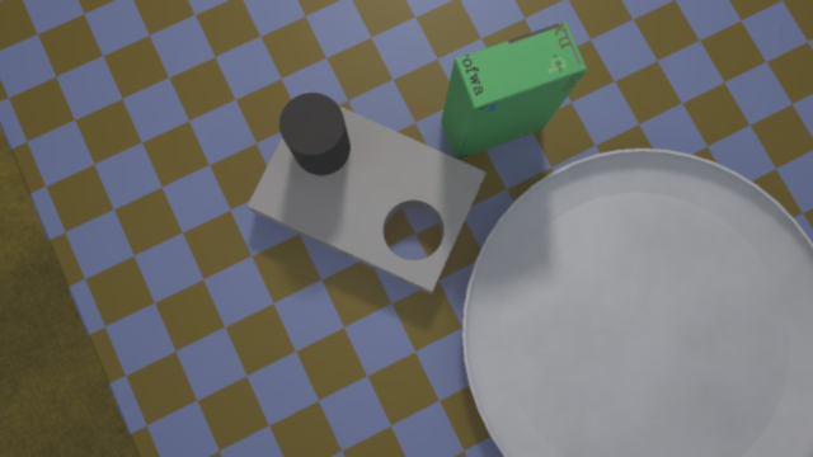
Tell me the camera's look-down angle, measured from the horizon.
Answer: 81°
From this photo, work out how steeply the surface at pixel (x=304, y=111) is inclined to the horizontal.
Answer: 0°
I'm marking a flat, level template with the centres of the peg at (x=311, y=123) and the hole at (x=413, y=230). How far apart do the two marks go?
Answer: 76 mm
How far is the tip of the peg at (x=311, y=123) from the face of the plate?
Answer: 46 mm
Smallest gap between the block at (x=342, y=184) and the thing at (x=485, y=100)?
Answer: 5 mm
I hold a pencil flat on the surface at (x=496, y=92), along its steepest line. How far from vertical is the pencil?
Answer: 89°
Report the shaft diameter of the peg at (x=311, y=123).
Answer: 35 mm
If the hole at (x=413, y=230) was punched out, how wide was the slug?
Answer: 37 mm
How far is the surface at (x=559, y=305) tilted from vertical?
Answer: 90°
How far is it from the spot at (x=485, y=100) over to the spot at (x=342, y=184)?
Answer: 111 mm
